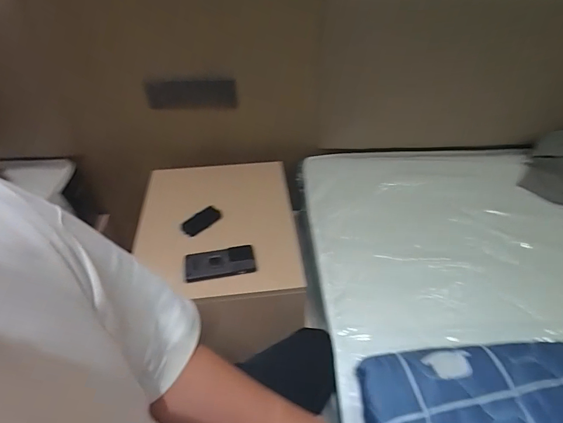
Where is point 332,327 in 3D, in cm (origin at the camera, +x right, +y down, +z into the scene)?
(10.9, 24.7, 79.1)

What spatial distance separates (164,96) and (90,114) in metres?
0.263

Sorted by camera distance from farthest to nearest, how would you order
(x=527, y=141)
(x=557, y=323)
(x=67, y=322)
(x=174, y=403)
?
(x=527, y=141) > (x=557, y=323) > (x=174, y=403) > (x=67, y=322)

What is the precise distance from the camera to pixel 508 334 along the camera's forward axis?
747mm

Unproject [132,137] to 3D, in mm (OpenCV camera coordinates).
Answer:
(-489, -244, 1250)

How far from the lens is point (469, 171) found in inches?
45.68

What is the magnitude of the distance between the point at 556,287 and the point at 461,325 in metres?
0.284

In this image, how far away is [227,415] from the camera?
0.425 m

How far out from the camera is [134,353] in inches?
13.64

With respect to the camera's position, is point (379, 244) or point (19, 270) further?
point (379, 244)

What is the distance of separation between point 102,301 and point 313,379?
23.87 inches

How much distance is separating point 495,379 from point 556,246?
52.3 centimetres

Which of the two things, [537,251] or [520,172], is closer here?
[537,251]

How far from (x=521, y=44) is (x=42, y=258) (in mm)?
1367

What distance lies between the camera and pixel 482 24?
1.106m

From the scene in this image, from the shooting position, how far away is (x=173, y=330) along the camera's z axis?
0.425 metres

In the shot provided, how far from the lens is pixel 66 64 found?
1.115 m

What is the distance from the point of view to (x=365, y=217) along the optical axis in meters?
1.035

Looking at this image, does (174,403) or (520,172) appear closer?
(174,403)

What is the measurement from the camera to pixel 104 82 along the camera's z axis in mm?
1146

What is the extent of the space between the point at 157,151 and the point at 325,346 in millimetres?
842

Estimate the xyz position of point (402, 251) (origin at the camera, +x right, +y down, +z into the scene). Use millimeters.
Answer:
(302, 101, 926)

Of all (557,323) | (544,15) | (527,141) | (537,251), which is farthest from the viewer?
(527,141)
